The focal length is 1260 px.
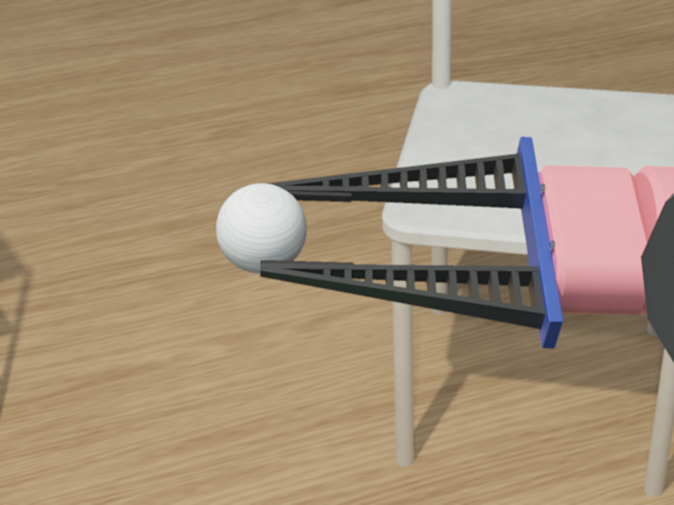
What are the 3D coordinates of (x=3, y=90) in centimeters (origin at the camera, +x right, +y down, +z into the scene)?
(-79.7, -38.8, 301.5)

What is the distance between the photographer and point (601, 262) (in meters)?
0.532

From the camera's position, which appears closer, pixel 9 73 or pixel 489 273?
pixel 489 273

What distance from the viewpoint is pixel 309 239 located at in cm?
246.8

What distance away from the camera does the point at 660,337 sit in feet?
1.236

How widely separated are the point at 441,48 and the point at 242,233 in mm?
1460

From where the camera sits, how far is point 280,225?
0.537 metres

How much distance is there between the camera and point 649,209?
21.49 inches

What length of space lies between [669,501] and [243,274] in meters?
0.901

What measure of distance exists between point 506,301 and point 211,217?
2.096 ft

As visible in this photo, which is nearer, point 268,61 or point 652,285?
point 652,285

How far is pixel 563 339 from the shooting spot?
219.4 cm

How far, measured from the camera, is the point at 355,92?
9.630 ft

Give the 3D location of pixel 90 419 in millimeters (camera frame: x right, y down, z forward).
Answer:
(-407, 276, 2082)

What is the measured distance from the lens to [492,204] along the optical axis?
577 millimetres

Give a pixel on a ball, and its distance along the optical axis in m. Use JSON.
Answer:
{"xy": [260, 226], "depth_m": 0.535}

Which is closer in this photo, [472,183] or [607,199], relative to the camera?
[607,199]

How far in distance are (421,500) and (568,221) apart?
1418mm
